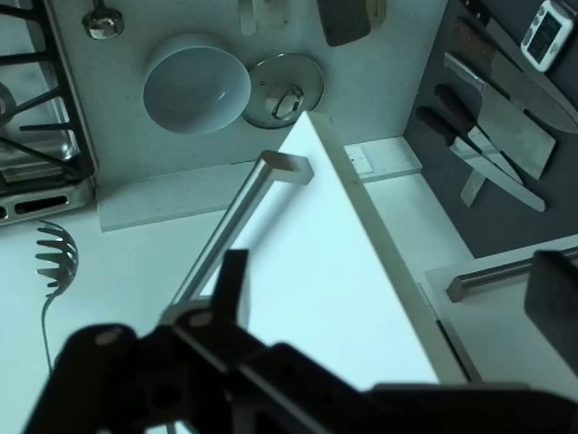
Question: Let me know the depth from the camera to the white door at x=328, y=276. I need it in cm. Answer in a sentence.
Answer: The distance from the camera to the white door at x=328, y=276 is 30.0 centimetres.

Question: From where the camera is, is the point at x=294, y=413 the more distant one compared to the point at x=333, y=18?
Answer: No.

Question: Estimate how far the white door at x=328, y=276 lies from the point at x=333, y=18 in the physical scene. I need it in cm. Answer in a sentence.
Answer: The real-world distance between the point at x=333, y=18 and the white door at x=328, y=276 is approximately 62.9 centimetres.

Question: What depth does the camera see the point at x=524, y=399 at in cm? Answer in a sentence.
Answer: The distance between the lens and the point at x=524, y=399 is 9.4 centimetres.

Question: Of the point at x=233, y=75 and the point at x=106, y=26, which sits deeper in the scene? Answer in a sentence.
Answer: Between the point at x=233, y=75 and the point at x=106, y=26, the object deeper in the scene is the point at x=233, y=75.

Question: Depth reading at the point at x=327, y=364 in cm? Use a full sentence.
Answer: The camera's distance to the point at x=327, y=364 comes out to 30.0 centimetres.

